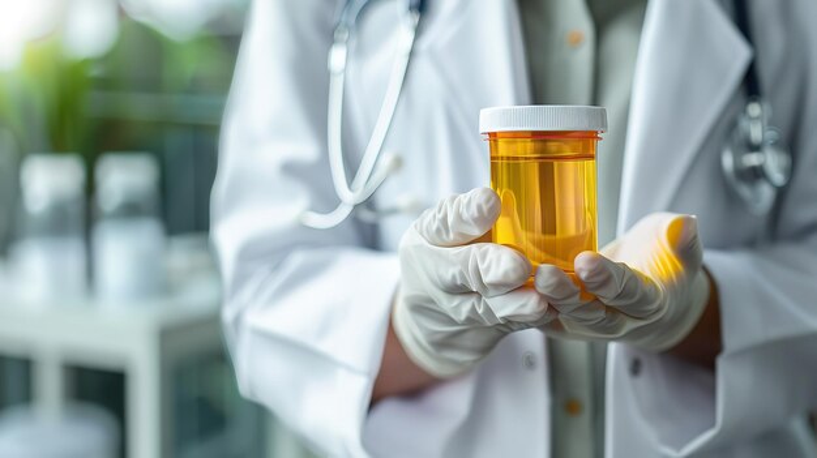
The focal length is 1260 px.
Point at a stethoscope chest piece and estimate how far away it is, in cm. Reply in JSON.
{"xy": [756, 161], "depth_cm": 81.9}
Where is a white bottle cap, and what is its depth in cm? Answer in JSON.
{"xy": [543, 119], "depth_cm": 64.4}
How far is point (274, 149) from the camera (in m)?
0.94
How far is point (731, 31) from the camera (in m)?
0.85
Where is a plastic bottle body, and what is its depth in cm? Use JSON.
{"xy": [51, 230], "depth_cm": 150.9}
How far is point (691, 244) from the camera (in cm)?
71.5
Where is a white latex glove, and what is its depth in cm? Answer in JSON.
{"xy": [461, 287], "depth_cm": 69.4}
